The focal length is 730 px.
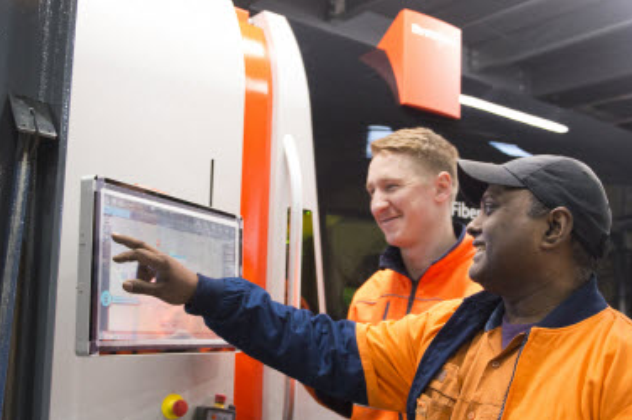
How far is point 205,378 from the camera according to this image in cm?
204

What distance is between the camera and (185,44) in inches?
83.3

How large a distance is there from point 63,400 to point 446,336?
3.10 feet

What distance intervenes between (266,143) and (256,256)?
13.7 inches

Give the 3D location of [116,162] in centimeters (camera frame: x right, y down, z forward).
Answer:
(-52, -12, 192)

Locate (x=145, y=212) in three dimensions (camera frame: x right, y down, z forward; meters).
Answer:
(-0.39, 0.01, 1.68)

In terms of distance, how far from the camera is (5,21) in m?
1.04

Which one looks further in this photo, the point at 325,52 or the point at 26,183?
the point at 325,52

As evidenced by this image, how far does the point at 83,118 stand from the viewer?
1.88m

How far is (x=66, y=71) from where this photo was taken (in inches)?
41.7

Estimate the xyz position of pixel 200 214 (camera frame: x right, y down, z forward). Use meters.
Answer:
(-0.29, 0.01, 1.86)

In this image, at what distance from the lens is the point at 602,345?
1274mm

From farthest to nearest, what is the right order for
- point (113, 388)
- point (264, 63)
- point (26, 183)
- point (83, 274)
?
point (264, 63) → point (113, 388) → point (83, 274) → point (26, 183)

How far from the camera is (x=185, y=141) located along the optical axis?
6.75 ft

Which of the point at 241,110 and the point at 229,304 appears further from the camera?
the point at 241,110

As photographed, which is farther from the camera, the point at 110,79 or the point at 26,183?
the point at 110,79

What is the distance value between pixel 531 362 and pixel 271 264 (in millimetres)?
1013

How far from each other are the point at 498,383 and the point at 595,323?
214mm

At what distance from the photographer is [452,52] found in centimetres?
283

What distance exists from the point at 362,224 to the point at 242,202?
19.3 inches

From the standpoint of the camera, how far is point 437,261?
2032 mm

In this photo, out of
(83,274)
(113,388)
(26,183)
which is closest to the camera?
(26,183)

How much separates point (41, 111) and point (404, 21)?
1.90 meters
